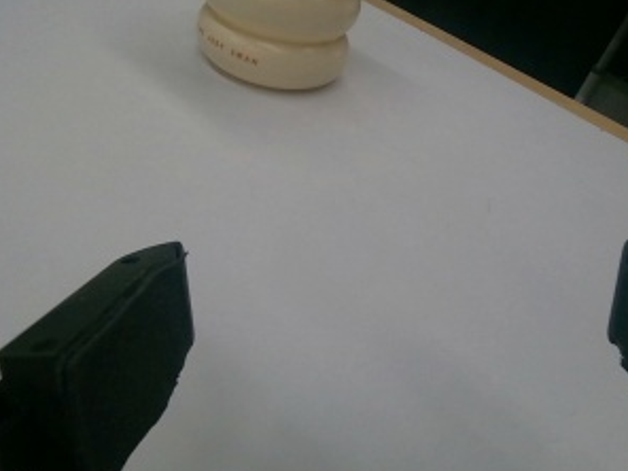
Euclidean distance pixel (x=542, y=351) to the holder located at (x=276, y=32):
0.227 m
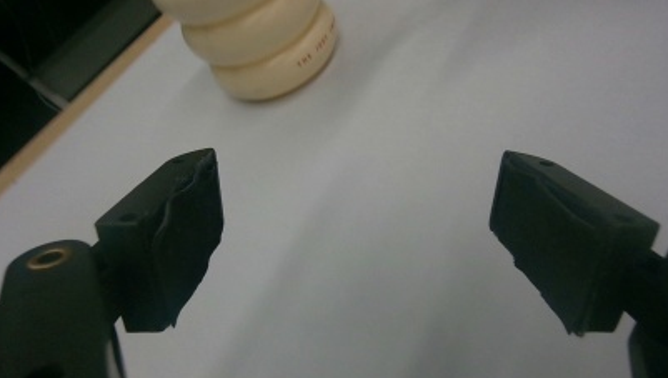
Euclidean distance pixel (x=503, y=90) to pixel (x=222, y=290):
0.191 m
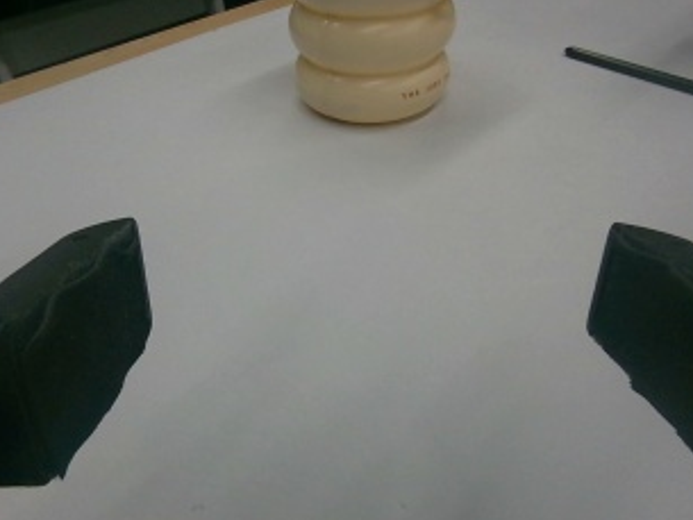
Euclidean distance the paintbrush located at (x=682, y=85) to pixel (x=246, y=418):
0.360 m
